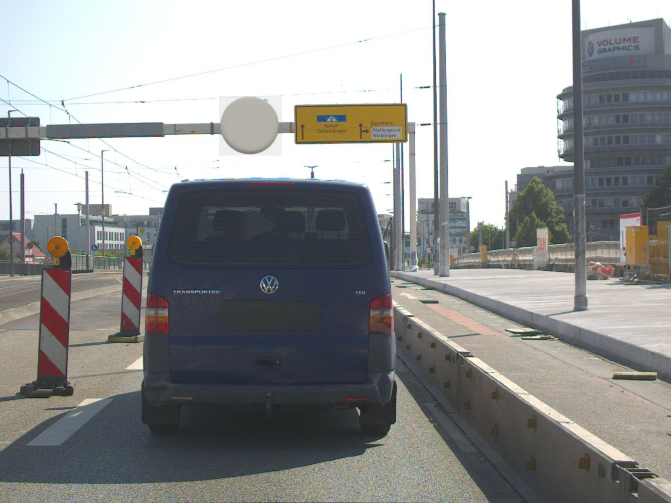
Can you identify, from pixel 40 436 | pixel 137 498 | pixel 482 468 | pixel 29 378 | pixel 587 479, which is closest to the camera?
pixel 587 479

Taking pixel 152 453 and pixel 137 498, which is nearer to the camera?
pixel 137 498

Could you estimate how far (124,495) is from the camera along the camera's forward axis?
332 inches

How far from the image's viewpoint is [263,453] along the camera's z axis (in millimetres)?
9915

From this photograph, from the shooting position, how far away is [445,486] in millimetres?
8815

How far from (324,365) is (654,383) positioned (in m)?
7.13

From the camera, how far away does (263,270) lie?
9.81 m

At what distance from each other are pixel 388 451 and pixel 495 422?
85 cm

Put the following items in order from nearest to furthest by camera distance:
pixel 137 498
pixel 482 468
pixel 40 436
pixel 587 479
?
pixel 587 479, pixel 137 498, pixel 482 468, pixel 40 436

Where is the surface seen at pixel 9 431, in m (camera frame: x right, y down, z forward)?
(-2.50, 1.37, 11.00)

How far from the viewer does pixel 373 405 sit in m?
9.77

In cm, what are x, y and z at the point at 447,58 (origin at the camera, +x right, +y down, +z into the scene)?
(444, -763, 5707)

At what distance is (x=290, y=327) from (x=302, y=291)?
267mm

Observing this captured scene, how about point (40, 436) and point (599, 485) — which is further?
point (40, 436)

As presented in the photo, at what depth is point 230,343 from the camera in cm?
983

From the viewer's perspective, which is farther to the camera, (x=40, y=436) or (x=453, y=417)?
(x=453, y=417)

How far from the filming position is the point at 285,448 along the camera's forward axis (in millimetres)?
10228

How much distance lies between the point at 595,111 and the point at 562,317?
13.0ft

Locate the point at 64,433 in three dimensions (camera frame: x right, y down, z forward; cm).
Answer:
(-207, 139, 1098)

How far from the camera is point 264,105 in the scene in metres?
76.2

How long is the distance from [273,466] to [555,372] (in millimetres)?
7491

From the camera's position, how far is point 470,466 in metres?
9.63

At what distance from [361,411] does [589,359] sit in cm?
991
